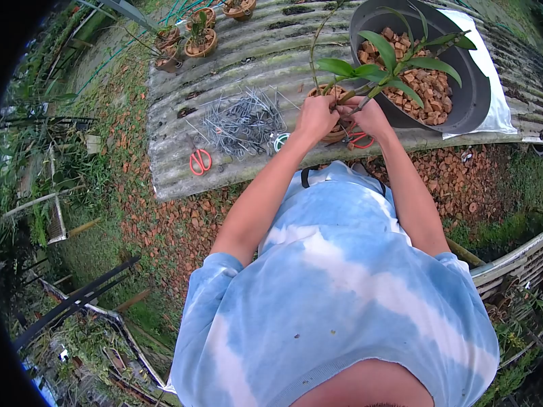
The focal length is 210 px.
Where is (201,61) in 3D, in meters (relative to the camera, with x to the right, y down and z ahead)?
(-0.343, -0.631, 0.742)

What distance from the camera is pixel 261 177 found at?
14.88 inches

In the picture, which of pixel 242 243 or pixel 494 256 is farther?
pixel 494 256

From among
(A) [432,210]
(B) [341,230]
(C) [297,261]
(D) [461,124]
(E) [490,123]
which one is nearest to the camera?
(C) [297,261]

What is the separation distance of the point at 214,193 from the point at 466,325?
4.814 ft

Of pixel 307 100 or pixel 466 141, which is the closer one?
pixel 307 100

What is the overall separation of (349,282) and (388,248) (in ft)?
0.32

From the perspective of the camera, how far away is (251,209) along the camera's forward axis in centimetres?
36.0

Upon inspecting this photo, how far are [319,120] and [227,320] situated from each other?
1.222 feet

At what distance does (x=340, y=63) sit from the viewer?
0.861 feet

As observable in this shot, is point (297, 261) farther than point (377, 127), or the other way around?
point (377, 127)

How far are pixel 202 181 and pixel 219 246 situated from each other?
1.798 ft

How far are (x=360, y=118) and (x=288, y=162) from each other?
0.20 metres

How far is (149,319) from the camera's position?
1.75m

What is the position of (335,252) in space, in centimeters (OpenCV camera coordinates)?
(8.3, 6.4, 25.9)

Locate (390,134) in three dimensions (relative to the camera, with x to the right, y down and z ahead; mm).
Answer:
(243, -149, 368)

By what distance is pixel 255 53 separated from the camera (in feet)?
2.32

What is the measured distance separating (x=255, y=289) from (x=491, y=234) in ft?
6.37

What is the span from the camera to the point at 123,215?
1599mm

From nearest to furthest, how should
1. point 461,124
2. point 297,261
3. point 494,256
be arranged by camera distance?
point 297,261, point 461,124, point 494,256

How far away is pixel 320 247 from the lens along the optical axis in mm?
261

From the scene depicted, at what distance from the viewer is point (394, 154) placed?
1.187 feet

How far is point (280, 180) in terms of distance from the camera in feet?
1.26
